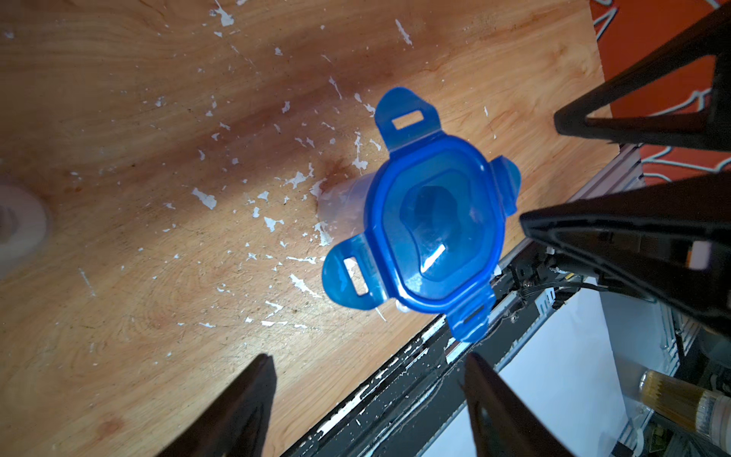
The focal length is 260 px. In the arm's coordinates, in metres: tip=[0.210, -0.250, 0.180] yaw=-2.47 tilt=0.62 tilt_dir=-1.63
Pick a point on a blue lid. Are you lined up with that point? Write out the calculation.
Blue lid: pixel (440, 202)
Going straight down, the gripper lands at: (295, 273)
Offset right in the picture: about 0.044 m
Offset up in the picture: about 0.058 m
Picture right, in the arm's axes = (cos(yaw), sin(yaw)) = (cos(-2.47), sin(-2.47)) = (-0.783, -0.622)
Picture up, in the arm's axes = (-sin(yaw), cos(yaw)) = (0.622, -0.783)
Move = offset right * picture right + offset up * picture up = 0.044 * (-0.783, -0.622) + 0.058 * (0.622, -0.783) = (0.002, -0.073) m
New position = tip + move = (0.210, -0.250) + (0.002, -0.073) = (0.212, -0.323) m
Length of the move = sqrt(0.002^2 + (-0.073)^2) = 0.073 m
Lined up (within 0.02 m)? 0.073 >= 0.02, so no
